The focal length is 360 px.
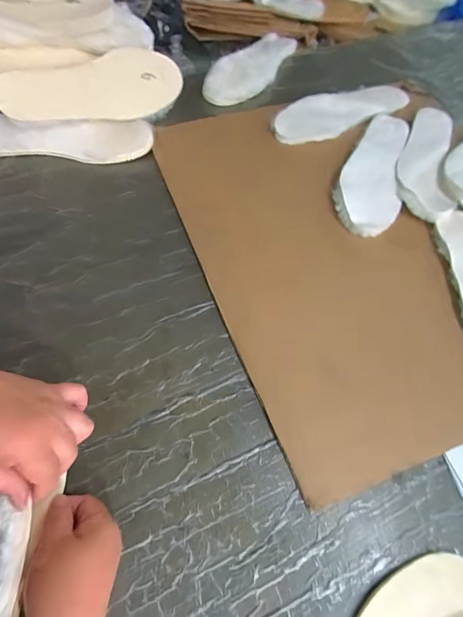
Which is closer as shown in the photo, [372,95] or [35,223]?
[35,223]

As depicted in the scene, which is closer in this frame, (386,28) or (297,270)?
(297,270)

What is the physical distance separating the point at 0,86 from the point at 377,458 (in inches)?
26.92

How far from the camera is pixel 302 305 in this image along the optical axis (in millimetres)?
498

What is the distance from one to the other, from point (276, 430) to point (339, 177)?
385 millimetres

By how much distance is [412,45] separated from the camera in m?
0.770

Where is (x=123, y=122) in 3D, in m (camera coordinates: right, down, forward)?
(-0.170, -0.292, 0.556)

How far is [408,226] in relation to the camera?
0.515 metres

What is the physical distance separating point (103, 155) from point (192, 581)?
1.803 feet

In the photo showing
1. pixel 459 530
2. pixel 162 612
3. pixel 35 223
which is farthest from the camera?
pixel 35 223

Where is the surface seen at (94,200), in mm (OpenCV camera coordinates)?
(-202, -160, 524)

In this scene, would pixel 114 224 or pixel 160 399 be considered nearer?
pixel 160 399

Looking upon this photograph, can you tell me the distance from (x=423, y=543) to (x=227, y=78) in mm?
703

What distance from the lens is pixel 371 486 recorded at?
369 millimetres

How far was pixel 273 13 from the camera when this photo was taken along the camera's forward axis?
0.731 m

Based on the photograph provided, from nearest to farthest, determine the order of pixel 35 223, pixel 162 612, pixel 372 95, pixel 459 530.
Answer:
pixel 162 612 → pixel 459 530 → pixel 35 223 → pixel 372 95

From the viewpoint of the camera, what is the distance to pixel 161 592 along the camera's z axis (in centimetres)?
31.7

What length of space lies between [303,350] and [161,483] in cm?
22.8

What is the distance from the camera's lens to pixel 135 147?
54.2 centimetres

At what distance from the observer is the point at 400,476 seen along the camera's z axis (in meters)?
0.377

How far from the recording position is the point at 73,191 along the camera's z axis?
52.6 centimetres

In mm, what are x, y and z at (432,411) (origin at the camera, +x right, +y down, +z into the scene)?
(229, 118, 406)

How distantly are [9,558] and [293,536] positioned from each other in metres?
0.243
